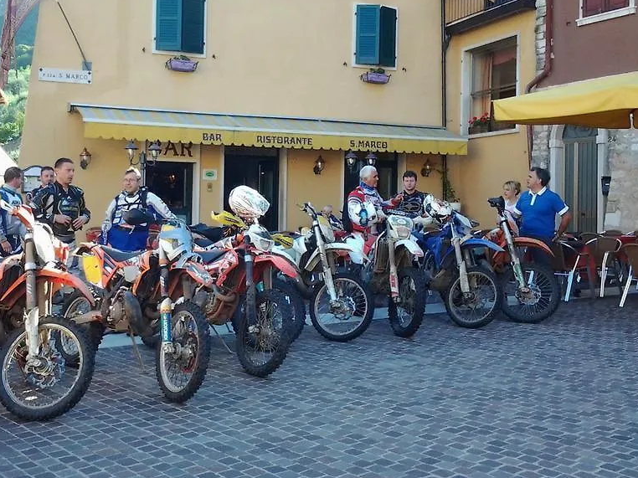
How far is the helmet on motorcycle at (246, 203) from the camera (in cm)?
574.6
